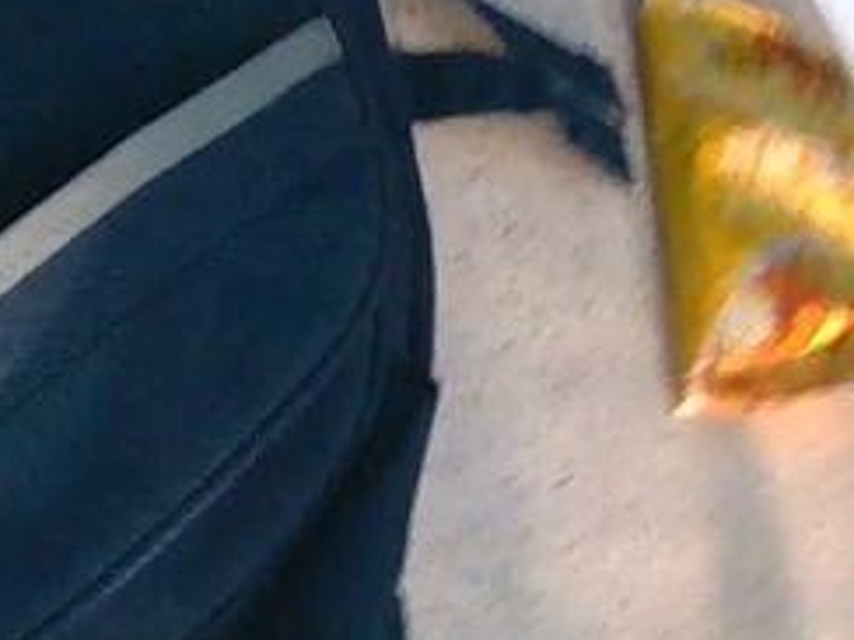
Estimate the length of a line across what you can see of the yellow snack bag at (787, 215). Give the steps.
Actual size ≈ 13.8 cm
Endpoints: (765, 11), (806, 390)
Apparent size = √((806 − 765)² + (390 − 11)²) = 381 px
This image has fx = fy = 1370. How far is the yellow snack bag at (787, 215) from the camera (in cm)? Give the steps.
Distance = focal length × actual size ÷ apparent size = 1370 × 13.8 ÷ 381 = 49.6 cm
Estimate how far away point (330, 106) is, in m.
0.289
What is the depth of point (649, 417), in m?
0.448
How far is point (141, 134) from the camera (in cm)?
25.0
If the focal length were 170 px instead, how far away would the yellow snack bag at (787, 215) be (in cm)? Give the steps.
Distance = focal length × actual size ÷ apparent size = 170 × 13.8 ÷ 381 = 6.2 cm
